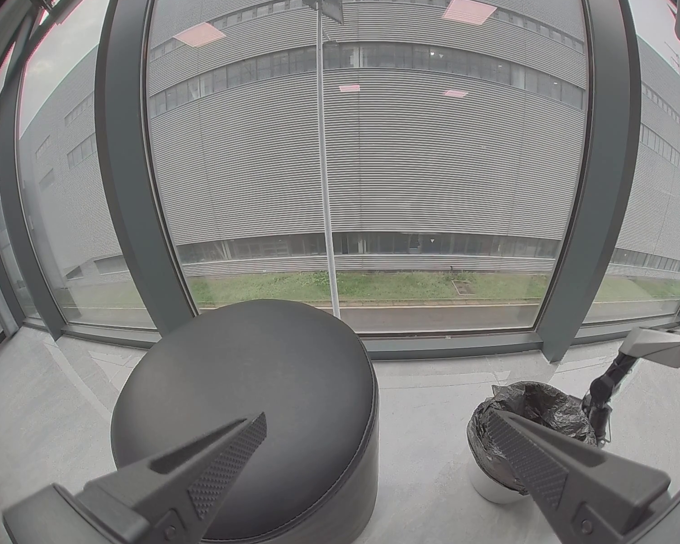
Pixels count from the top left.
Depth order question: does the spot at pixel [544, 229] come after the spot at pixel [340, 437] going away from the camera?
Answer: Yes
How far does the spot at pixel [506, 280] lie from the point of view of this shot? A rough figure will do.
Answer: 708 mm
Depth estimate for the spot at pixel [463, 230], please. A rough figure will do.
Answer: 665 mm
